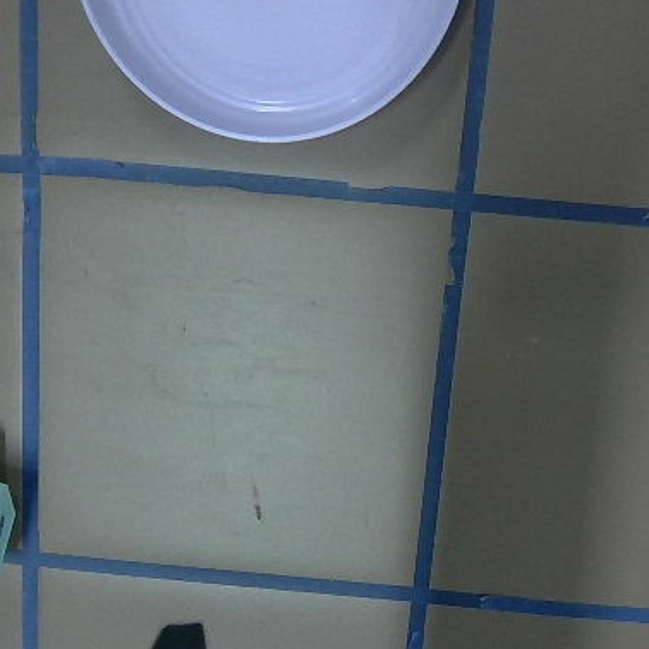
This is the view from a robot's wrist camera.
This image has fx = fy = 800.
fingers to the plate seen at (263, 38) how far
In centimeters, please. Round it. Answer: 35 cm, roughly.
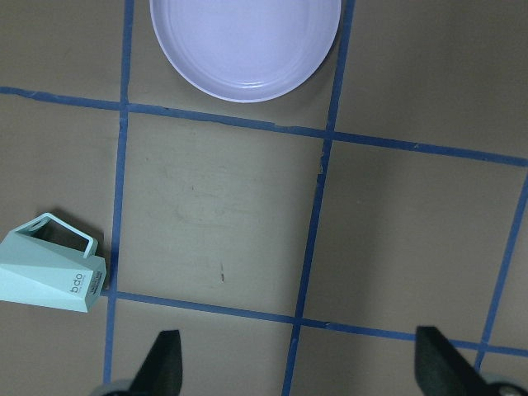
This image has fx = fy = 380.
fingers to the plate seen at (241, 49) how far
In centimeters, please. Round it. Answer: 35 cm, roughly.
